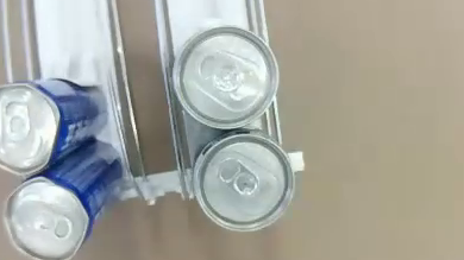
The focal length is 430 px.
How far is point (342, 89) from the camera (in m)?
0.375
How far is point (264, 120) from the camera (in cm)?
37.0
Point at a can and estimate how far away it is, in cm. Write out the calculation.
Position in the image: (225, 76)
Edges: (179, 100), (273, 54)
Span in the image = √((273 − 179)² + (100 − 54)²) = 105 px
Actual span ≈ 5.5 cm
Depth = focal length × actual span ÷ span in the image = 430 × 5.5 ÷ 105 = 22.5 cm
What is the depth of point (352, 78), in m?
0.374
